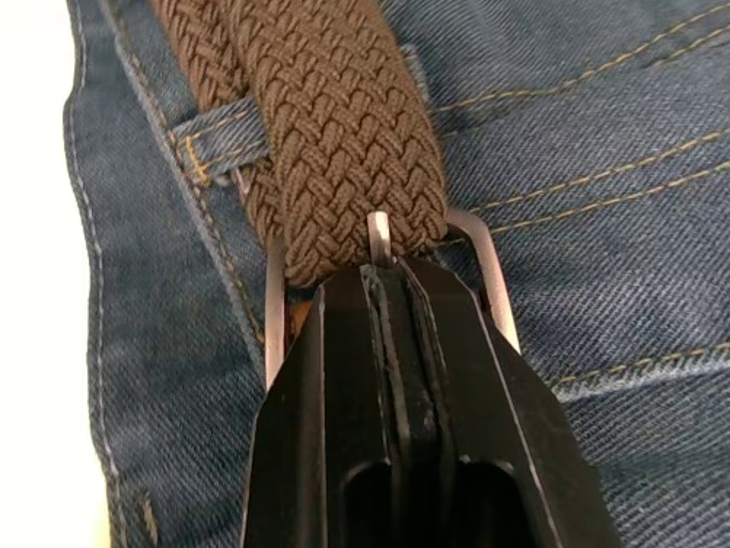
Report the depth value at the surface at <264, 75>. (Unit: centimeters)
9.7

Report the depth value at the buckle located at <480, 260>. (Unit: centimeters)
9.5

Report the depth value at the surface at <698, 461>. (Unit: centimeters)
9.2

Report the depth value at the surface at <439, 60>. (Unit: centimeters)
13.0

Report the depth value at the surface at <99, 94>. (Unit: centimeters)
13.7

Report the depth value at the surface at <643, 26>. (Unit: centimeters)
13.0

